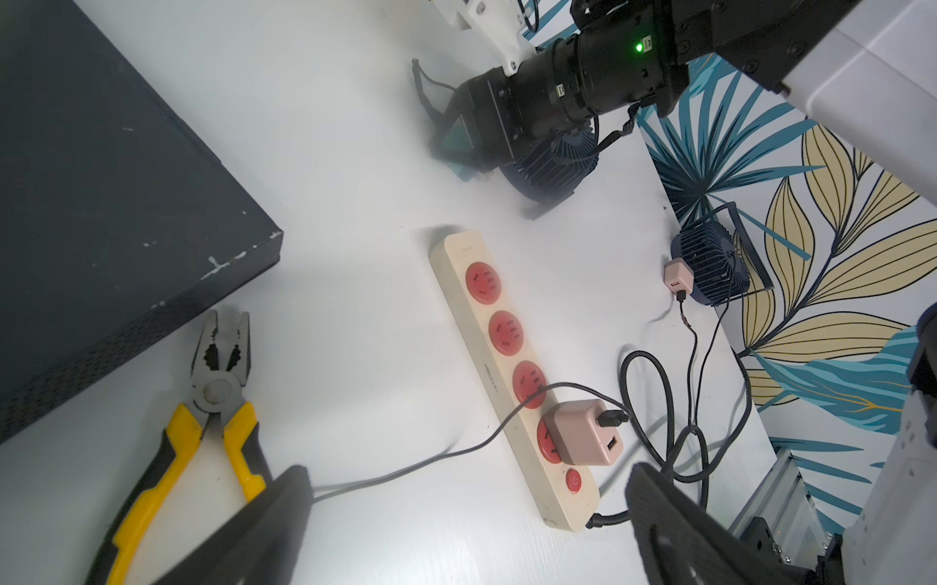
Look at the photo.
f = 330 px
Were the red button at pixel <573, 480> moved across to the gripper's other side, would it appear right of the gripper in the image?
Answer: No.
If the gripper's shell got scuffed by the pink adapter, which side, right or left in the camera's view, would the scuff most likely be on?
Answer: Right.
